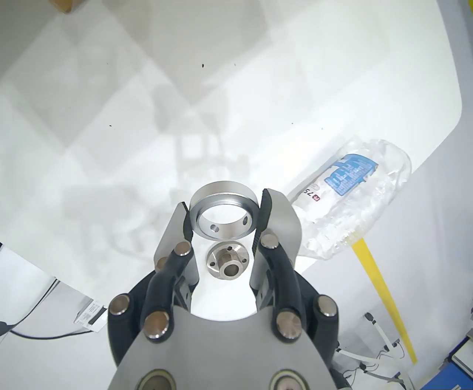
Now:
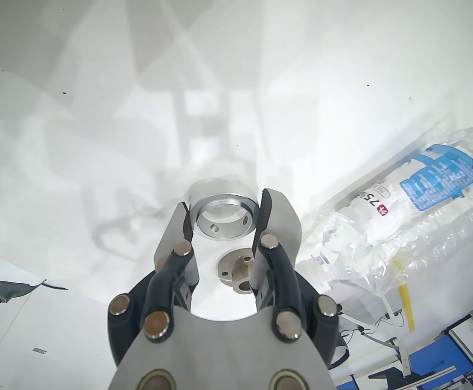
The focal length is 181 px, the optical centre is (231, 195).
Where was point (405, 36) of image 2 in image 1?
[310, 94]
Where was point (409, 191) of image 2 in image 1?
[331, 184]
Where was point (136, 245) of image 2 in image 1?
[142, 238]
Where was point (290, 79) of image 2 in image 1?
[246, 121]
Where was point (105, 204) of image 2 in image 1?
[124, 203]
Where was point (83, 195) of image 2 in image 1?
[110, 196]
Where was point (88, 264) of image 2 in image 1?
[99, 259]
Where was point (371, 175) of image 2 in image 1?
[310, 179]
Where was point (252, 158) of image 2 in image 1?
[227, 168]
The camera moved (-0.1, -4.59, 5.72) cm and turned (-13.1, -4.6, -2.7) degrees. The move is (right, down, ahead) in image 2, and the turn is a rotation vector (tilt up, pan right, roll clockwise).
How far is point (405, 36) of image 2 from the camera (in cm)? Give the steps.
Same point in image 1: (310, 94)
Lens distortion: too large to triangulate
Depth ≈ 9.3 cm
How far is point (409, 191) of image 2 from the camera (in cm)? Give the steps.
Same point in image 1: (331, 184)
Lens distortion: too large to triangulate
Depth ≈ 12.1 cm
